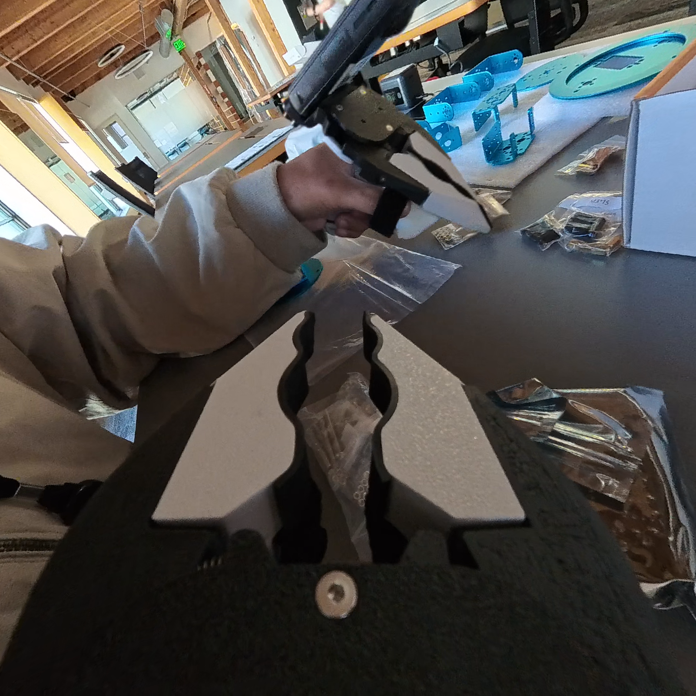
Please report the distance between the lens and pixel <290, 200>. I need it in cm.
31.9
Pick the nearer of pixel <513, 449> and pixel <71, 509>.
pixel <513, 449>
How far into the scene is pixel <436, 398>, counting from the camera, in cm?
9.1
